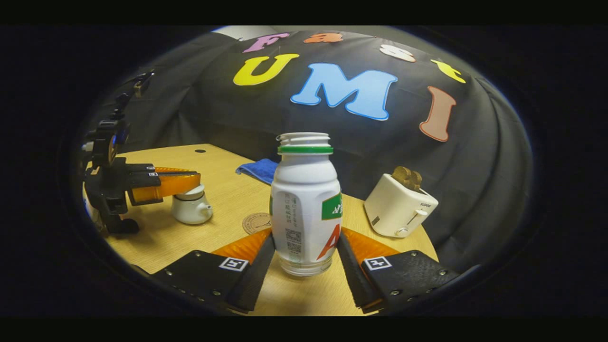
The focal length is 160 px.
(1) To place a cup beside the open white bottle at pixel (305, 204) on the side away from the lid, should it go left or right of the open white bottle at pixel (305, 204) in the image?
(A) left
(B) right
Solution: (B) right
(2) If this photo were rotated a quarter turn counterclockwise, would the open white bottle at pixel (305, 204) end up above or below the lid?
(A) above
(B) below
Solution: (A) above
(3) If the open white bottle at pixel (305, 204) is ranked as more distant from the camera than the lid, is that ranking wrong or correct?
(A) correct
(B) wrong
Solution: (B) wrong
